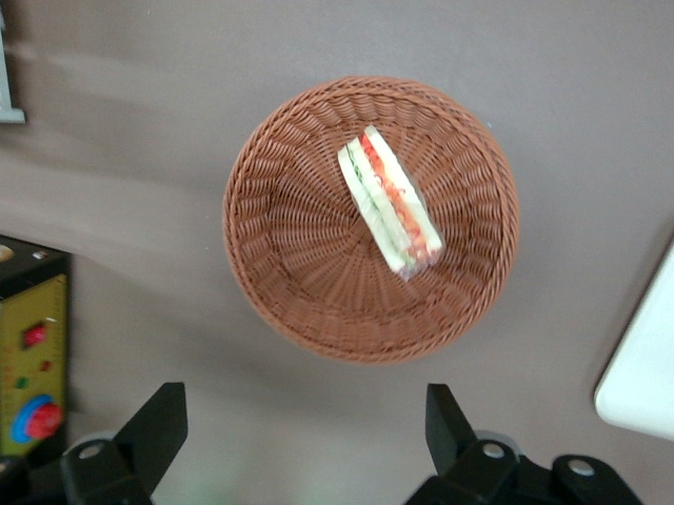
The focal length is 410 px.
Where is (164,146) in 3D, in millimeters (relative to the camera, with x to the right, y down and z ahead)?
(-196, -125, 456)

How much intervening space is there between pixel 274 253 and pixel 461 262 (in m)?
0.21

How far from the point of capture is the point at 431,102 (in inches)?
14.29

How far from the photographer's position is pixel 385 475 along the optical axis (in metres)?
0.56

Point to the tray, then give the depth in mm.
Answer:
[642, 379], 480 mm

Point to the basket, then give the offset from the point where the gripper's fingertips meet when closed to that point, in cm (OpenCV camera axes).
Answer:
[284, 242], offset (-5.0, -7.0, 30.1)

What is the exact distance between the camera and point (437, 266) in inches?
17.83

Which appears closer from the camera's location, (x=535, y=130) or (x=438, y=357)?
(x=535, y=130)

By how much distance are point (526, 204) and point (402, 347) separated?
0.667 ft

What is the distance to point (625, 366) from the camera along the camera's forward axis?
0.48m

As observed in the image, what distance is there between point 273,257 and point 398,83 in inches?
8.95

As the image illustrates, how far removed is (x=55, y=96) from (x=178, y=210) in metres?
0.18

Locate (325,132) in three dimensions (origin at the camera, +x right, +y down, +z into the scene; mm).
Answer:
(-14, -130, 422)

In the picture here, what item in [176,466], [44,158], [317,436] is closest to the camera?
[44,158]

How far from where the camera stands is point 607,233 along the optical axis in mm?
436

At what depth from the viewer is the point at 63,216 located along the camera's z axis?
494 millimetres

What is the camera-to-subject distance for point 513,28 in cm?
38.8

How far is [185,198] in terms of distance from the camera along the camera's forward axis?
1.548ft

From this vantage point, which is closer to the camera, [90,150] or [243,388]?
[90,150]
